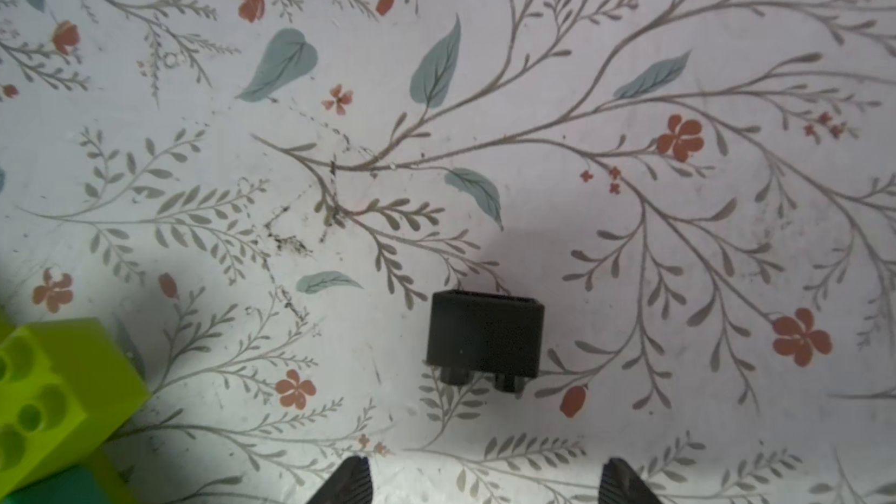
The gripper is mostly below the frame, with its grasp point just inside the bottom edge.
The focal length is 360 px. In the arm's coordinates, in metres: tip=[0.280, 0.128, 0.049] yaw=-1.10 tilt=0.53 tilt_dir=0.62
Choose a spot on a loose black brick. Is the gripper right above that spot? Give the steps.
Loose black brick: at (484, 337)
Going straight down, the gripper lands at: (496, 428)
Gap right in the image ≈ -0.002 m
Gap up in the image ≈ 0.034 m
Image right, in the arm's axes = (cos(yaw), sin(yaw)) = (cos(-1.10), sin(-1.10)) = (0.454, -0.891)
Image up, in the arm's axes = (-sin(yaw), cos(yaw)) = (0.891, 0.454)
Move = gap right × image right + gap up × image up = -0.002 × (0.454, -0.891) + 0.034 × (0.891, 0.454) = (0.029, 0.017) m
Goal = tip + move = (0.280, 0.128) + (0.029, 0.017) = (0.309, 0.145) m
Distance to move = √(0.029² + 0.017²) = 0.034 m
Lined up (within 0.02 m)? 0.034 ≥ 0.02, so no
